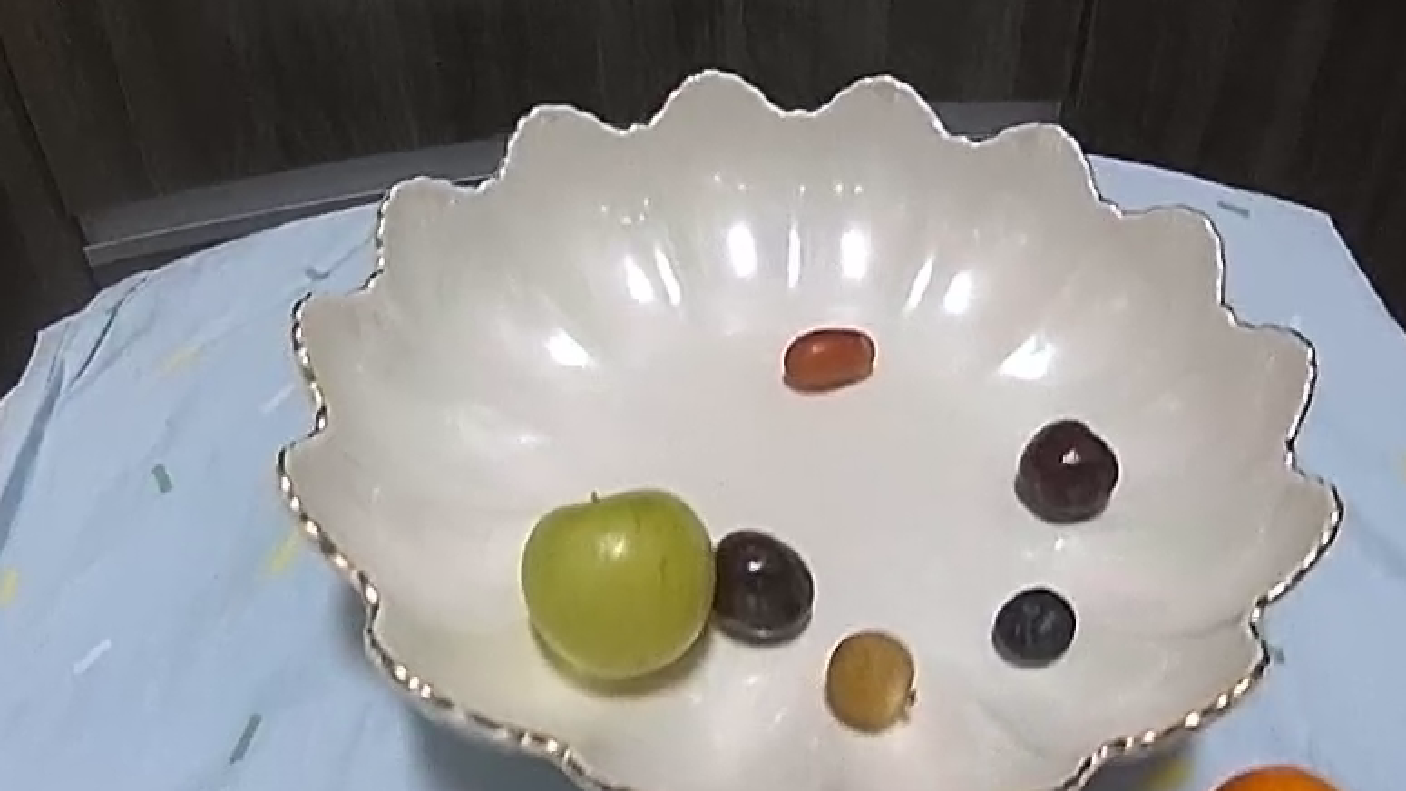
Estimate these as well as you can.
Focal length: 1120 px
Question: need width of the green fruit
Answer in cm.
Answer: 4.7 cm.

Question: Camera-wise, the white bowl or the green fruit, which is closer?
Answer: The green fruit.

